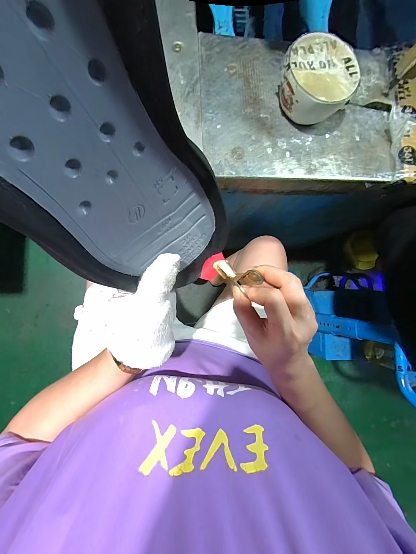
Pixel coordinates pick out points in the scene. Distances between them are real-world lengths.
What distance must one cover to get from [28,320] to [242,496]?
1055 mm

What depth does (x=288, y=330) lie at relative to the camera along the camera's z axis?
20.7cm

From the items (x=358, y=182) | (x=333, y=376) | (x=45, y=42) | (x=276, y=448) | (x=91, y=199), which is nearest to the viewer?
(x=45, y=42)

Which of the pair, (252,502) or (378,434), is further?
(378,434)

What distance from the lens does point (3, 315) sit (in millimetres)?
927

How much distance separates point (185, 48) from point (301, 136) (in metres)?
0.23

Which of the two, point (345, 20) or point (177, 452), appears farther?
point (345, 20)

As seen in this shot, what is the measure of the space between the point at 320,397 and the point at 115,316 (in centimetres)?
24.7

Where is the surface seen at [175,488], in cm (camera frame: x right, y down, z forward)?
(-2.4, 15.5, 17.1)

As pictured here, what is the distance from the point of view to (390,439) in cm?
109.4

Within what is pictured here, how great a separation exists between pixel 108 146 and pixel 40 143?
31mm

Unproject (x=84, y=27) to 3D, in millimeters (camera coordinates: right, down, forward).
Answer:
(-43, -87, 81)

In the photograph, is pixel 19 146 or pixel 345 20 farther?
pixel 345 20

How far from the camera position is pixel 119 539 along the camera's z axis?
0.14m

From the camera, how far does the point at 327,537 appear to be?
16.3 centimetres

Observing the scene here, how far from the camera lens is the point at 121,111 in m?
0.11

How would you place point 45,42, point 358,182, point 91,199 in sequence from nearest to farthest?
point 45,42 < point 91,199 < point 358,182

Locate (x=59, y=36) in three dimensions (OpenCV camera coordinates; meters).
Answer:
(-0.050, -0.081, 0.079)

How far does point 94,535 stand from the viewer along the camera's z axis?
0.14 m

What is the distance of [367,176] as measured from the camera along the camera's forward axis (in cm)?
38.9

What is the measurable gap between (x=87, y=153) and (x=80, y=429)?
8.86 inches

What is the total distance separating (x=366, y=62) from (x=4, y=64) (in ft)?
1.93

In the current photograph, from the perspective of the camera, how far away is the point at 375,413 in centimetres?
109.1
